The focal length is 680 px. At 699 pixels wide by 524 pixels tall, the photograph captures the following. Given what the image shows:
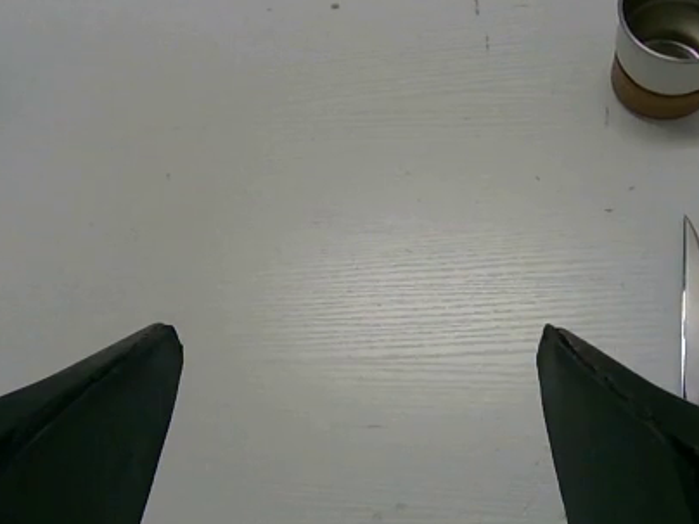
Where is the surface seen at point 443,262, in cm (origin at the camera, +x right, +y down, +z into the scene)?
(6.4, 0.0, 45.6)

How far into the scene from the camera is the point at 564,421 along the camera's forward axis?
0.421ft

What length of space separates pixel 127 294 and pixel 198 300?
57 mm

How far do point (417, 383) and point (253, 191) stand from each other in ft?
0.614

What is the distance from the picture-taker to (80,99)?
1.873 ft

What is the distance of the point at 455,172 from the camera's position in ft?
1.546

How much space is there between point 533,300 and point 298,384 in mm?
166

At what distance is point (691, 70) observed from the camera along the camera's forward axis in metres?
0.382

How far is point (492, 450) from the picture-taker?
416mm

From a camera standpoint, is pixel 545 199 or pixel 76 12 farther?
pixel 76 12

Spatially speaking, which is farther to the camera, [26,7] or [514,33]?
[26,7]

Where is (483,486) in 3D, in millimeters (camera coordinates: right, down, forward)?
(83, 138, 412)

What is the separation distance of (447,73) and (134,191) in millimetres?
255

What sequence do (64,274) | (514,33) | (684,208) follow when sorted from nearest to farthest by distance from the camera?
(684,208) < (514,33) < (64,274)

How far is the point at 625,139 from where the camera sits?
0.447m

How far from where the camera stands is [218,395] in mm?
471

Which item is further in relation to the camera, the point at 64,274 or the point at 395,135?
the point at 64,274

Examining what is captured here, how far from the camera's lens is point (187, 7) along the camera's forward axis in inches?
22.42

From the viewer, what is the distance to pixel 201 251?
19.84 inches

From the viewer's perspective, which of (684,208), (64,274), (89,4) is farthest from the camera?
(89,4)

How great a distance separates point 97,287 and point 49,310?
0.042 metres

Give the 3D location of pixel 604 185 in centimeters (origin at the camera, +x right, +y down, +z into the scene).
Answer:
(17.0, -5.1, 44.2)

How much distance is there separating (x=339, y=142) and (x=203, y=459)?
0.242 meters
